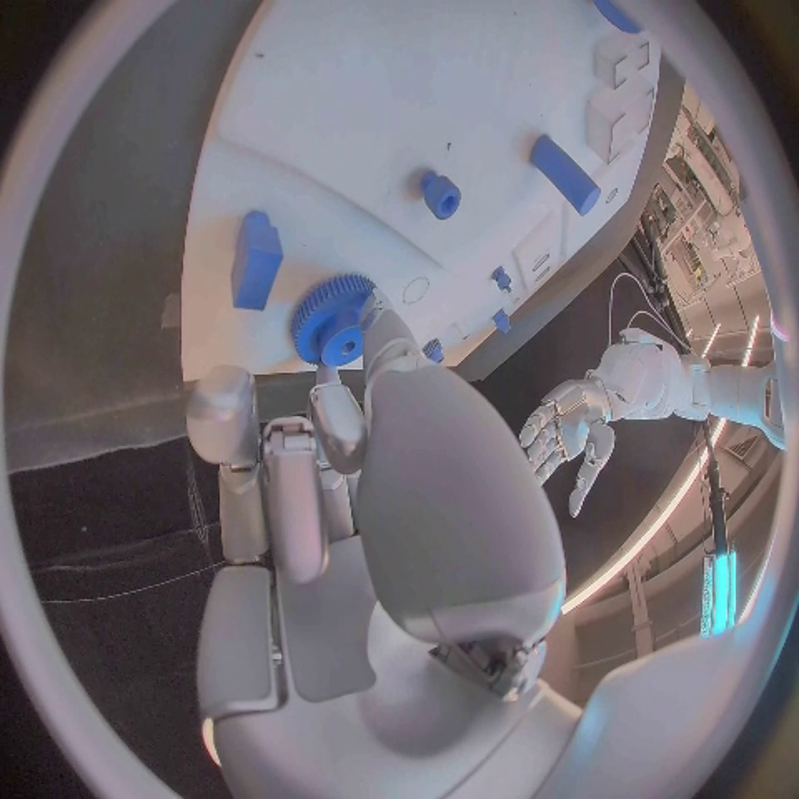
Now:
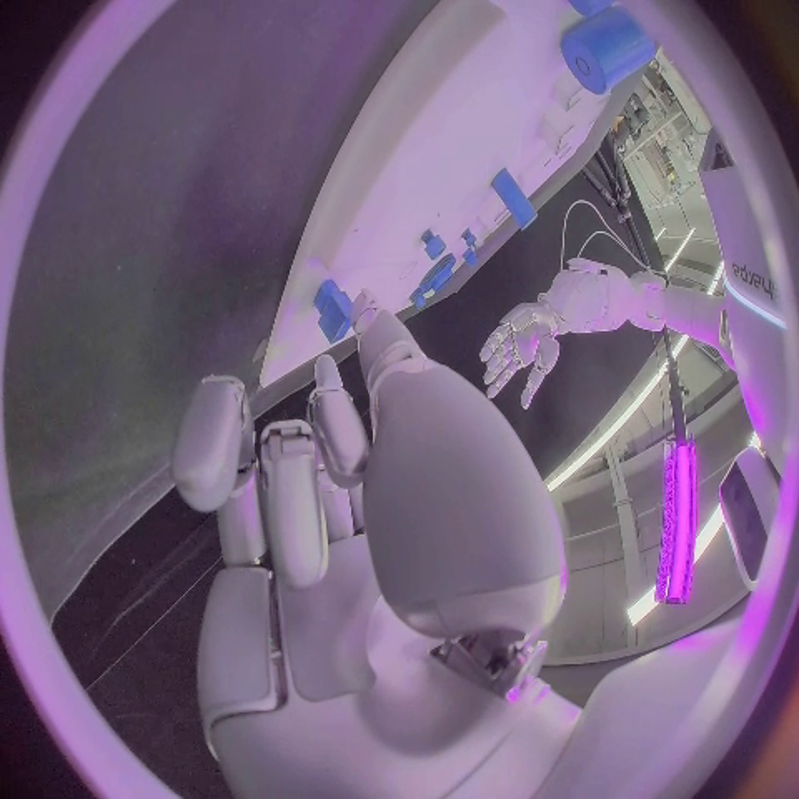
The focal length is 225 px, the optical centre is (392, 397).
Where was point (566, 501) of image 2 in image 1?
[580, 625]
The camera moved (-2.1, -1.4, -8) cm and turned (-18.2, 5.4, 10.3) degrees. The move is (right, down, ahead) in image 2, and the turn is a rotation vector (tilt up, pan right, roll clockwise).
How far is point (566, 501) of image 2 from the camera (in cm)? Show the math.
Match in image 1: (580, 625)
Lens distortion: too large to triangulate
Estimated depth ≈ 225.4 cm
